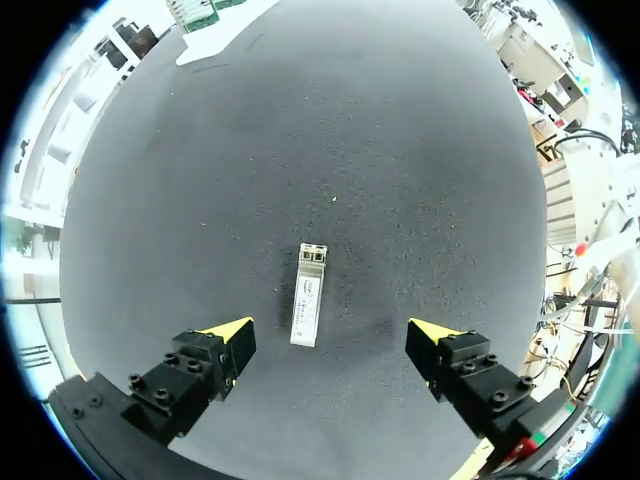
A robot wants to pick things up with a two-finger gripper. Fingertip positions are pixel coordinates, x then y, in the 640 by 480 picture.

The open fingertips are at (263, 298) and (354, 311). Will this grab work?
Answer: Yes

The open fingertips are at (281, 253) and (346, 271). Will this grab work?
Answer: Yes

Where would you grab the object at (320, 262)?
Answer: [[268, 279], [352, 298]]

